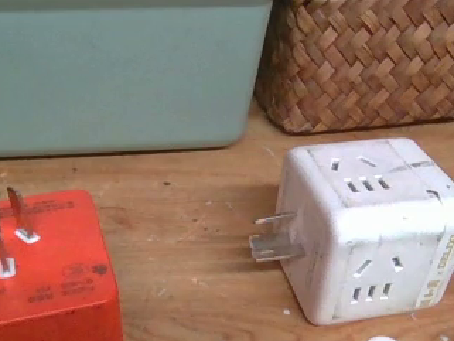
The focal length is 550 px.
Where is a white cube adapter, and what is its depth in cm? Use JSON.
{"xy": [371, 222], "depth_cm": 19.2}
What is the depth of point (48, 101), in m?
0.282
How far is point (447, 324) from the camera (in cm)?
22.8
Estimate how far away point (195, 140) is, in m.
0.315
